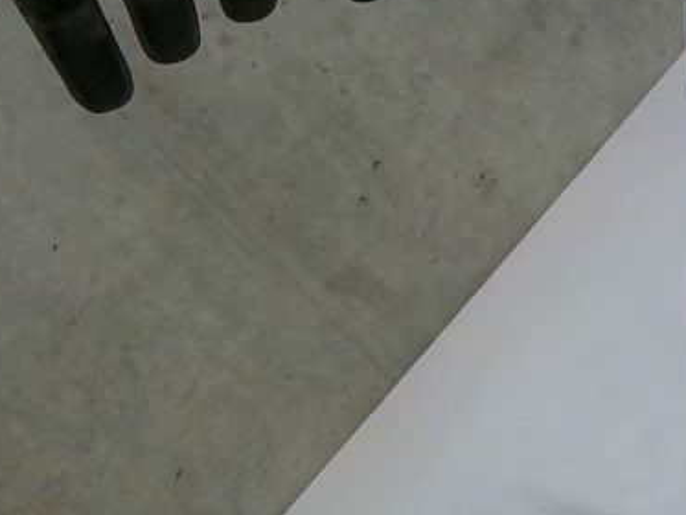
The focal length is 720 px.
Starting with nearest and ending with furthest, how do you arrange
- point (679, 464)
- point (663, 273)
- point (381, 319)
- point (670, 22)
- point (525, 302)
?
point (679, 464) → point (663, 273) → point (525, 302) → point (381, 319) → point (670, 22)

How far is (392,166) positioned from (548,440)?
1.239ft

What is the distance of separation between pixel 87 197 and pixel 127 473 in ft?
0.812

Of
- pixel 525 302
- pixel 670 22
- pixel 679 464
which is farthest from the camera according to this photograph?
pixel 670 22

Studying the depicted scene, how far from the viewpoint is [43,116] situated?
2.131 feet

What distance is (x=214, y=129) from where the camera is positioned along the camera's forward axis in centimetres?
68.9

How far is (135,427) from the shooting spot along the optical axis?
651mm

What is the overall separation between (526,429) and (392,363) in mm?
276

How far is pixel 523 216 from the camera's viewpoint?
771 millimetres

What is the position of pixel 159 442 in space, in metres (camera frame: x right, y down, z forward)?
(-0.165, 0.167, 0.656)

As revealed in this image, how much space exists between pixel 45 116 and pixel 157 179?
10.8 cm

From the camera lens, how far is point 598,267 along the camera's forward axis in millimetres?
557

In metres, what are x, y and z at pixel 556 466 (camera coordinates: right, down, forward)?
(0.120, 0.118, 0.397)

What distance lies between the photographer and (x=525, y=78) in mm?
783

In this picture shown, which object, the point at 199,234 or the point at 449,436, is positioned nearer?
the point at 449,436

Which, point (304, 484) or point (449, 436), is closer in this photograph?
point (449, 436)

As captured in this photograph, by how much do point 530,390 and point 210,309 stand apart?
31.6 centimetres

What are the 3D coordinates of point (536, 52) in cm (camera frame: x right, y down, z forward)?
(21.4, -22.7, 78.9)

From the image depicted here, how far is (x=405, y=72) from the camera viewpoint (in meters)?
0.746

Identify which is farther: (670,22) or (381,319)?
(670,22)

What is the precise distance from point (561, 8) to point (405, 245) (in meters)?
0.332

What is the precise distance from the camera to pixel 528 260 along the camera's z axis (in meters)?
0.698

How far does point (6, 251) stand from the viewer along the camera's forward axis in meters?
0.634
